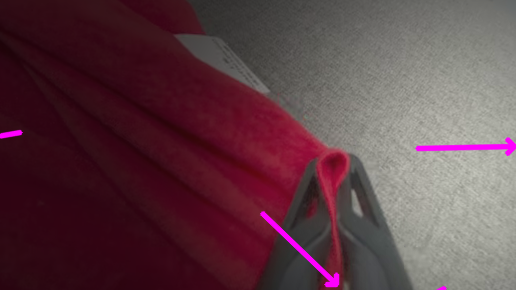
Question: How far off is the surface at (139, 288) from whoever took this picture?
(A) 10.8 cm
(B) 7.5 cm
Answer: A

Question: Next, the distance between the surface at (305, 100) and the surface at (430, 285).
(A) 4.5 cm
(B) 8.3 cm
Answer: B

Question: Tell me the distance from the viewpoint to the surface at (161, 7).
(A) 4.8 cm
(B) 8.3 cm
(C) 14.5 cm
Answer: C

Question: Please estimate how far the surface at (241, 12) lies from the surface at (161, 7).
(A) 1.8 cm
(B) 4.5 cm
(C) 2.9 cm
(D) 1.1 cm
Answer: B

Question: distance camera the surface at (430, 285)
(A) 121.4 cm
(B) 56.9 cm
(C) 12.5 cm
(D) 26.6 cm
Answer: C

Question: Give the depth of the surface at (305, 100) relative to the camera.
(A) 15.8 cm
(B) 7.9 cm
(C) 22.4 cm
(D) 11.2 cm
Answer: A

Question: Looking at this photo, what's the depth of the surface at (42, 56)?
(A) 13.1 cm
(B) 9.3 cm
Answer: A

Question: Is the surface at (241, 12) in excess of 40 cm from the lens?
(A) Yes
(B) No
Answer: B

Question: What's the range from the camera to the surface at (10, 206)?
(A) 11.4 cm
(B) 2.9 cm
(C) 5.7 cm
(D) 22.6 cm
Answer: A

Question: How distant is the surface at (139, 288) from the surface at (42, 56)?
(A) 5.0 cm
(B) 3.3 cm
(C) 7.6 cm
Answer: C

